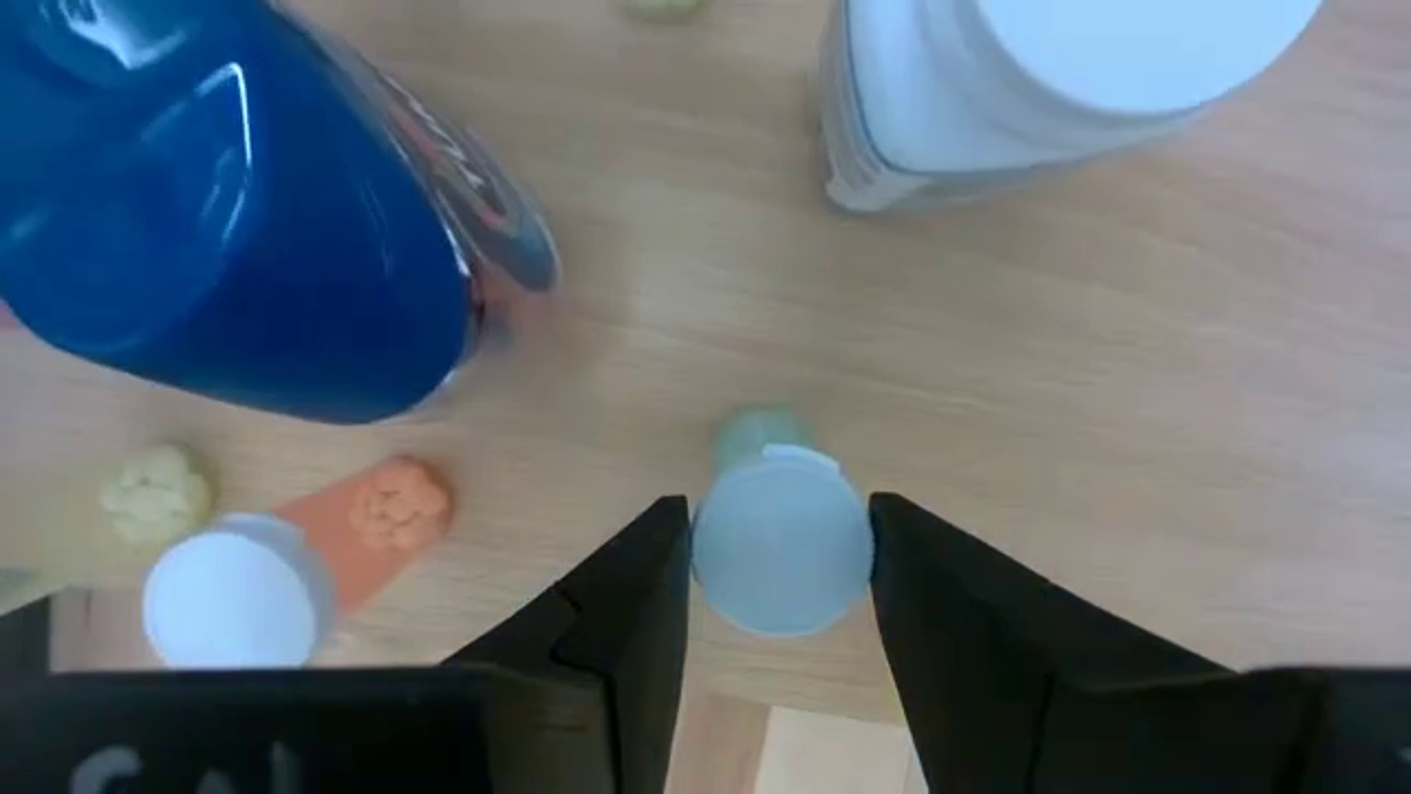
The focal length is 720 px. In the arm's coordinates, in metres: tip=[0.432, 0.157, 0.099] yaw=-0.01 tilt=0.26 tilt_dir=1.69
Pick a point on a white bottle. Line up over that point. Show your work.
White bottle: at (1037, 89)
Going straight down, the gripper lands at: (778, 528)
Error right in the picture ≈ 0.025 m
Error up in the picture ≈ 0.055 m
Picture right, in the arm's axes = (cos(yaw), sin(yaw)) = (cos(-0.01), sin(-0.01)) = (1.000, -0.010)
Picture up, in the arm's axes = (-sin(yaw), cos(yaw)) = (0.010, 1.000)
Move = error right · picture right + error up · picture up = 0.025 · (1.000, -0.010) + 0.055 · (0.010, 1.000) = (0.026, 0.055) m
New position = tip + move = (0.432, 0.157) + (0.026, 0.055) = (0.458, 0.212) m
Length of the move = √(0.026² + 0.055²) = 0.061 m
Lined up already (within 0.02 m)? 0.061 ≥ 0.02, so no
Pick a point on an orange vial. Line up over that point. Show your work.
Orange vial: at (276, 578)
Going straight down, the gripper lands at: (778, 528)
Error right in the picture ≈ -0.074 m
Error up in the picture ≈ -0.006 m
Picture right, in the arm's axes = (cos(yaw), sin(yaw)) = (cos(-0.01), sin(-0.01)) = (1.000, -0.010)
Picture up, in the arm's axes = (-sin(yaw), cos(yaw)) = (0.010, 1.000)
Move = error right · picture right + error up · picture up = -0.074 · (1.000, -0.010) + (-0.006) · (0.010, 1.000) = (-0.074, -0.005) m
New position = tip + move = (0.432, 0.157) + (-0.074, -0.005) = (0.358, 0.152) m
Length of the move = √((-0.074)² + (-0.005)²) = 0.074 m
Lined up already (within 0.02 m)? 0.074 ≥ 0.02, so no
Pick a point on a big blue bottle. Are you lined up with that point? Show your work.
Big blue bottle: at (232, 221)
Going straight down, the gripper lands at: (778, 528)
Error right in the picture ≈ -0.053 m
Error up in the picture ≈ 0.040 m
Picture right, in the arm's axes = (cos(yaw), sin(yaw)) = (cos(-0.01), sin(-0.01)) = (1.000, -0.010)
Picture up, in the arm's axes = (-sin(yaw), cos(yaw)) = (0.010, 1.000)
Move = error right · picture right + error up · picture up = -0.053 · (1.000, -0.010) + 0.040 · (0.010, 1.000) = (-0.053, 0.041) m
New position = tip + move = (0.432, 0.157) + (-0.053, 0.041) = (0.379, 0.198) m
Length of the move = √((-0.053)² + 0.041²) = 0.067 m
Lined up (within 0.02 m)? 0.067 ≥ 0.02, so no
